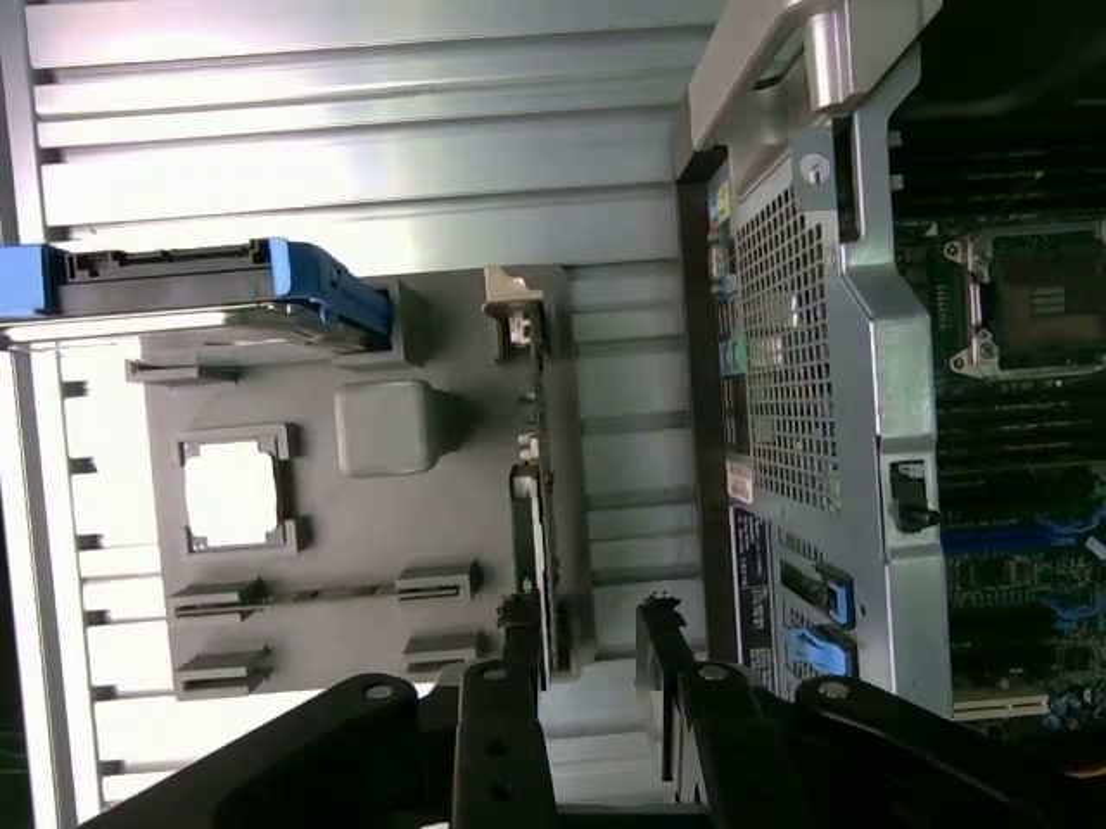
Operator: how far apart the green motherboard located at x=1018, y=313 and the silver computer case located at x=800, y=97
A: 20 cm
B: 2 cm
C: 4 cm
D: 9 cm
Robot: A
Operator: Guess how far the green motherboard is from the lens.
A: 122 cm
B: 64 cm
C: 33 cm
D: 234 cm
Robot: C
